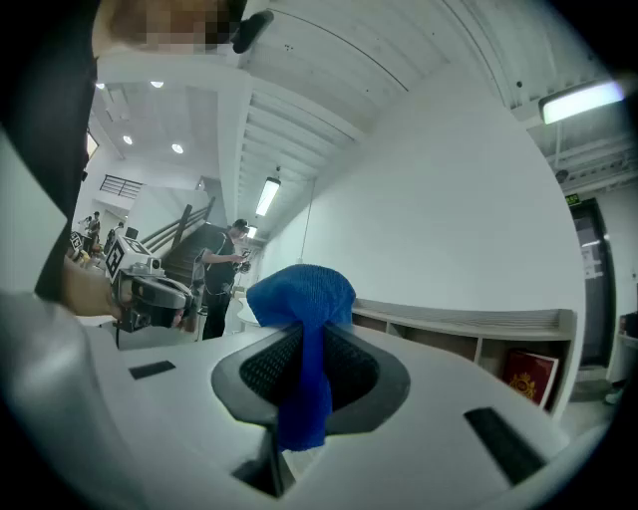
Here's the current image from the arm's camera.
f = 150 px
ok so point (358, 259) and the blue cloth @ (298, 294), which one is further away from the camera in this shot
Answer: point (358, 259)
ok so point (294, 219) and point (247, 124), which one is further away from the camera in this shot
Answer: point (294, 219)
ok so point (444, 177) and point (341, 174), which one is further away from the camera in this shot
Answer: point (341, 174)
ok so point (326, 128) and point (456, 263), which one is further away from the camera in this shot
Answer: point (326, 128)
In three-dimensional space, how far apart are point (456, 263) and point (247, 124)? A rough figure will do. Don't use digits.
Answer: two hundred seventeen centimetres
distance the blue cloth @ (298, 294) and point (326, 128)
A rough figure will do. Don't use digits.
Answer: one hundred eighty-two centimetres
